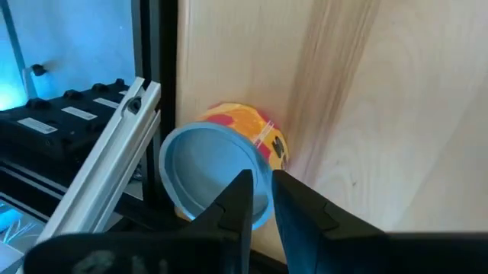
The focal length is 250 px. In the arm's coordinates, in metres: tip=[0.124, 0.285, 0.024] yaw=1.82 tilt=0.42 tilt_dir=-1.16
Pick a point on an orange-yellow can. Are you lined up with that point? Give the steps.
Orange-yellow can: pixel (228, 164)
Going straight down, the gripper lands at: (269, 174)
Error right in the image ≈ -0.024 m
Error up in the image ≈ -0.005 m, after correcting for the viewing angle (in raw pixels, the point is above the landing spot)
Image right, in the arm's axes = (cos(yaw), sin(yaw)) = (cos(1.82), sin(1.82)) = (-0.247, 0.969)
Image up, in the arm's axes = (-sin(yaw), cos(yaw)) = (-0.969, -0.247)
Move = error right × image right + error up × image up = -0.024 × (-0.247, 0.969) + (-0.005) × (-0.969, -0.247) = (0.011, -0.022) m
Target = tip + move = (0.124, 0.285) + (0.011, -0.022) = (0.135, 0.263) m
Distance to move = √(0.011² + (-0.022)²) = 0.025 m
Lined up (within 0.02 m)? 0.025 ≥ 0.02, so no
